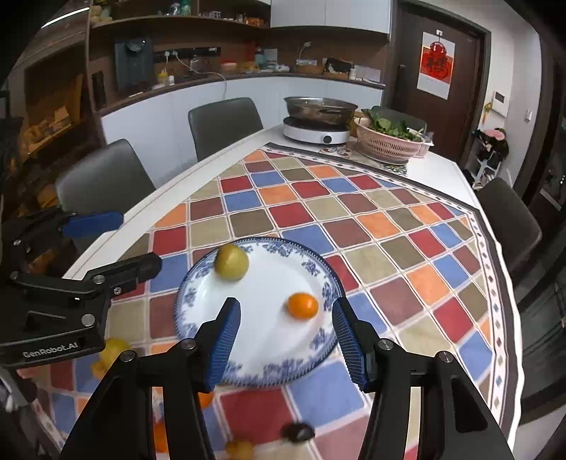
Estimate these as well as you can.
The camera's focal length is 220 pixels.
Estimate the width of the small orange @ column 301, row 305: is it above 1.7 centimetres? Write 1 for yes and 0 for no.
1
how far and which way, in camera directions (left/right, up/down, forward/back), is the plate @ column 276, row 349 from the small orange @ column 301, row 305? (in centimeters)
left: 2.9 centimetres, down: 4.6 centimetres, back: 2.0 centimetres
